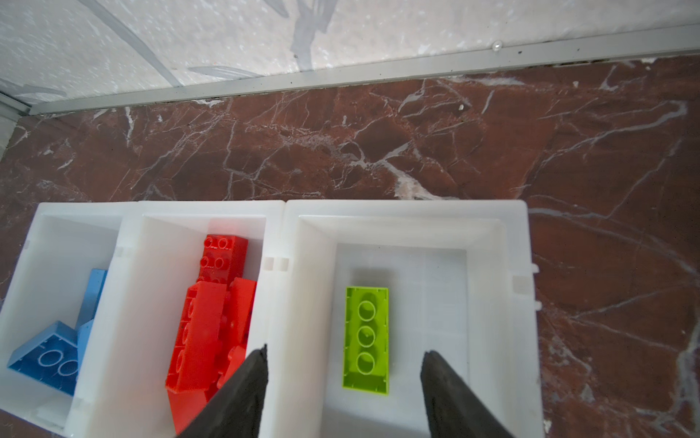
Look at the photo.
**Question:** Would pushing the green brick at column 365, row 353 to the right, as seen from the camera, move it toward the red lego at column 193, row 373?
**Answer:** No

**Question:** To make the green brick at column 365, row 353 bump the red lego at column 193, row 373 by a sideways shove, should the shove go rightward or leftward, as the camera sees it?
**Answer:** Leftward

